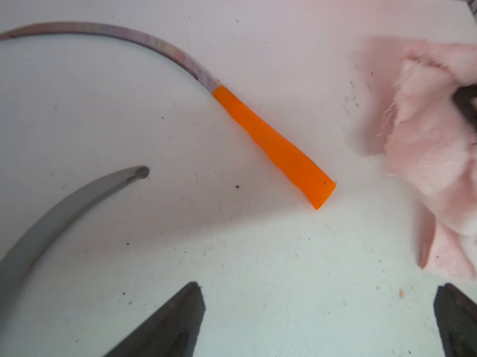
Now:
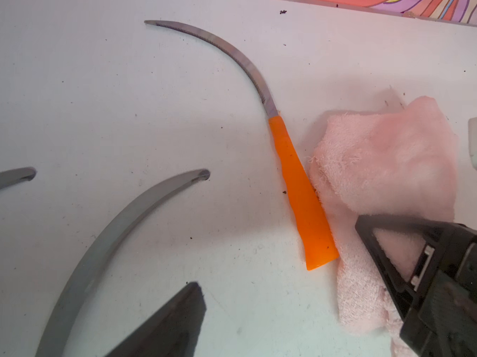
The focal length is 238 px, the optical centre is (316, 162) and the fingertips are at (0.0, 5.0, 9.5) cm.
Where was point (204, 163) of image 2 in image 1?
[142, 159]
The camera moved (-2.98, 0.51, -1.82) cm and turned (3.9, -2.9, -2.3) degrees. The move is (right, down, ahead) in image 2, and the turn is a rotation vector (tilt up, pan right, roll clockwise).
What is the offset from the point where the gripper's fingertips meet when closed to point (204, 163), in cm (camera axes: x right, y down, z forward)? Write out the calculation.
In image 1: (142, 159)
Lens distortion: small
Without the rotation = (142, 159) rotated by (-3.9, 2.9, 2.3) degrees = (160, 169)
Disparity in x = 160 − 204 = -44 px
Pixels from centre = 160 − 316 = -156 px
Depth = (focal length × move right − pixels from centre × move ahead) / disparity = (238 × (-2.98) − (-156) × (-1.82)) / (-44) = (-709.24 − 283.92) / (-44) = -993.16 / (-44) = 22.6 cm
Right of the camera = (x − centre x) × depth / focal length = (204 − 316) × 22.6 / 238 = -10.6 cm
Down from the camera = (y − centre y) × depth / focal length = (163 − 162) × 22.6 / 238 = 0.1 cm
Offset = (right, down, depth) − fingertips = (-10.6, 0.1, 22.6) − (0.0, 5.0, 9.5) = (-10.6, -4.9, 13.1) cm
Between the fingers? no
